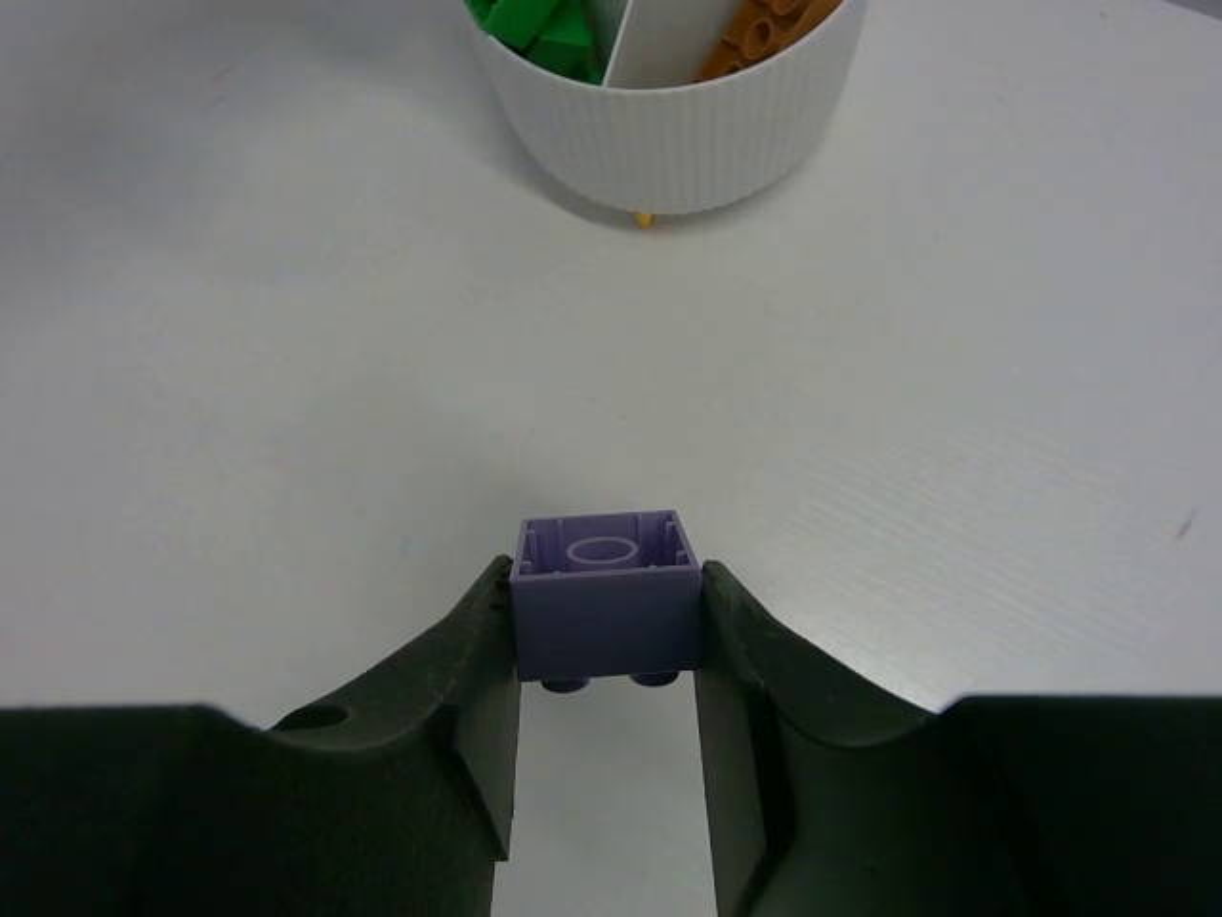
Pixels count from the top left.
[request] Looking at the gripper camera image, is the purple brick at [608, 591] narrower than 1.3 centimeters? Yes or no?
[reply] no
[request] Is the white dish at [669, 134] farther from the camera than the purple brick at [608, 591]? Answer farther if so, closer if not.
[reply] farther
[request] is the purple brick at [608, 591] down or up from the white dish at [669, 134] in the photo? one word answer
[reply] down
